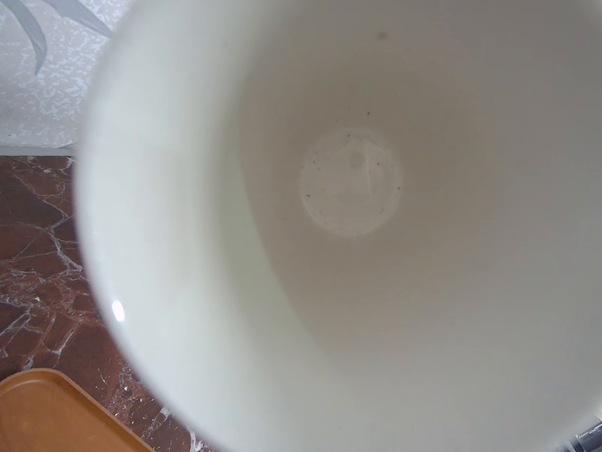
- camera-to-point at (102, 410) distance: 307 mm
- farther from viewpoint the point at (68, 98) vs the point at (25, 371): the point at (68, 98)
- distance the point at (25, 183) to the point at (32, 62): 182 mm
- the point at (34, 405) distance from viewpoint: 280 mm
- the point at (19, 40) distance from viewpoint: 394 mm
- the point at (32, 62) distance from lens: 425 mm
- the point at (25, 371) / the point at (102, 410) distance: 87 mm
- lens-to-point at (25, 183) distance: 441 mm
